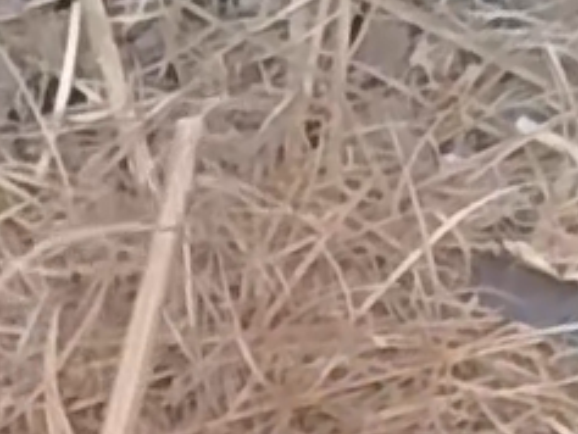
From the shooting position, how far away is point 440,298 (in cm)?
94.1

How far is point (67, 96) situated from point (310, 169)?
0.226m

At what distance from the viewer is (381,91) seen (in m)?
1.079

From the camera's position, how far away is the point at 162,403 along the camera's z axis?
2.955 ft

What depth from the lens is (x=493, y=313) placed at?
36.83 inches

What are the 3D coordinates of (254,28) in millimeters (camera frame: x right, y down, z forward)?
(-27, -155, 1128)

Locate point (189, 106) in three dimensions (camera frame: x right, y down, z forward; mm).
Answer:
(-76, -85, 1060)

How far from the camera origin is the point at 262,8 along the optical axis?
3.748 feet

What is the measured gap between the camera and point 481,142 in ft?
3.536

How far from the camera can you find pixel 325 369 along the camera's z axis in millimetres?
872

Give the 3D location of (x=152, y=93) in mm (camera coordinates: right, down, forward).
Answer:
(-106, -97, 1090)

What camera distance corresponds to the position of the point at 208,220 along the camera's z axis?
3.139 feet

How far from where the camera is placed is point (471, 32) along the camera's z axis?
113.7 centimetres

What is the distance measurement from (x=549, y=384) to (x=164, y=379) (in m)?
0.256
